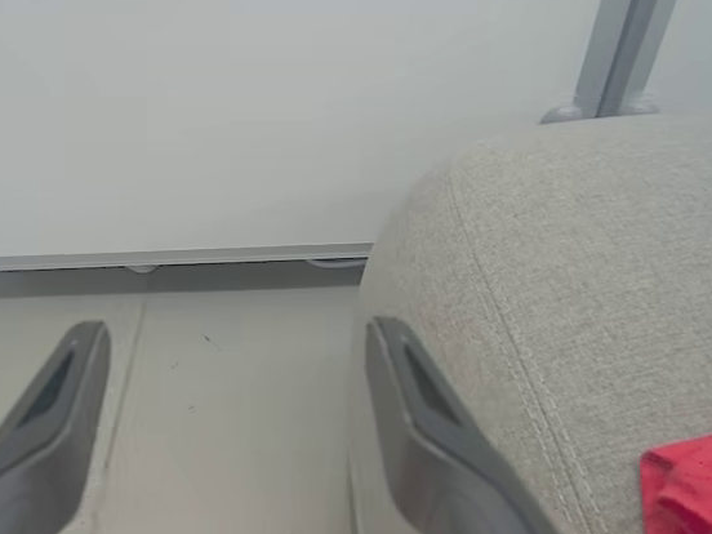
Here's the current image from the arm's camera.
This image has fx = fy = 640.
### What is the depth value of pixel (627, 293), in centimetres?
26.9

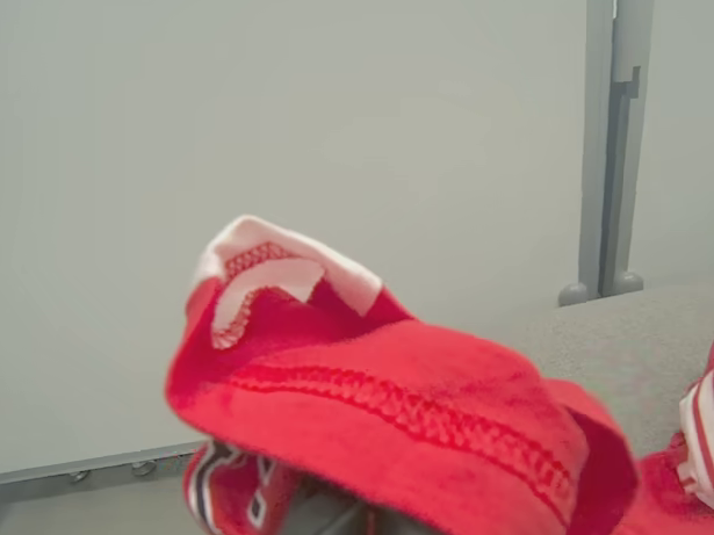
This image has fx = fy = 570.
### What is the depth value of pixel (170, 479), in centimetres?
89.8

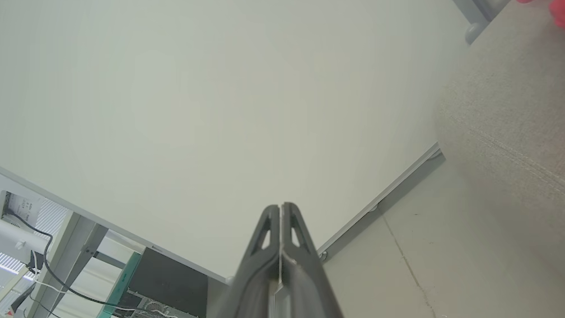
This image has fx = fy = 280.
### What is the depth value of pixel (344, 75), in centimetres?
64.6

